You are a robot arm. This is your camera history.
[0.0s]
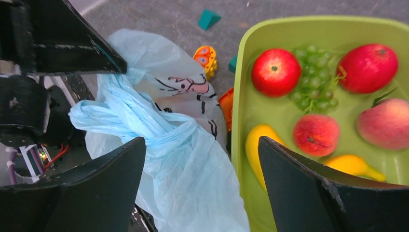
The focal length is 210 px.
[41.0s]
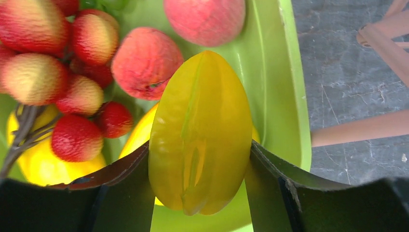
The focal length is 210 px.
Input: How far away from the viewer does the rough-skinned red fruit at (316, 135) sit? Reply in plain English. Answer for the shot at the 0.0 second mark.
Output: The rough-skinned red fruit at (316, 135) lies at roughly 28.9 cm from the camera.
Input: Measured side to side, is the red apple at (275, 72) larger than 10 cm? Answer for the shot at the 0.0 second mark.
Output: No
